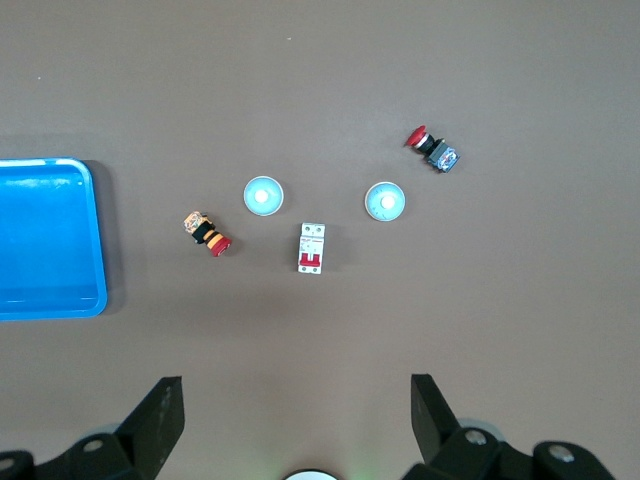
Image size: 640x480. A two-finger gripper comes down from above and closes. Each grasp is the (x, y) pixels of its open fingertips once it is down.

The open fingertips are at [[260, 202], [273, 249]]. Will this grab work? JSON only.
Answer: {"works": false, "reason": "finger_hits_object"}

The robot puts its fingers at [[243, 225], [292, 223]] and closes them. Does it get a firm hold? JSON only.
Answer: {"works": false, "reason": "misses"}

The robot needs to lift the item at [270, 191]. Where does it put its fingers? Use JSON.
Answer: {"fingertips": [[259, 171], [271, 219]]}

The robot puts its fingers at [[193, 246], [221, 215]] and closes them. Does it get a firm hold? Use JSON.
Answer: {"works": true}

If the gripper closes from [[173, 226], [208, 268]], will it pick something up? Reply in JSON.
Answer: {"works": false, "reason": "misses"}

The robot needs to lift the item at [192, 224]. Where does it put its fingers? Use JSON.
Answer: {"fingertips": [[198, 245], [220, 220]]}

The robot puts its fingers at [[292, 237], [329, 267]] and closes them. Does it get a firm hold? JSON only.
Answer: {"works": true}

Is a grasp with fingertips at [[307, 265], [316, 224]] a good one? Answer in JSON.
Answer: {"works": false, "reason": "finger_hits_object"}

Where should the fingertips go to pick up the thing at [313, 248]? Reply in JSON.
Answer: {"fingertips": [[294, 246], [329, 249]]}

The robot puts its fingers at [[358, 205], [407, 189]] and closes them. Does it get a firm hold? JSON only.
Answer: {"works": true}

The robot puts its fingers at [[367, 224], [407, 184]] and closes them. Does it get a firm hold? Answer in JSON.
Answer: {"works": true}

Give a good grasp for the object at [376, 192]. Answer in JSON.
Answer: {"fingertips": [[375, 224], [392, 177]]}

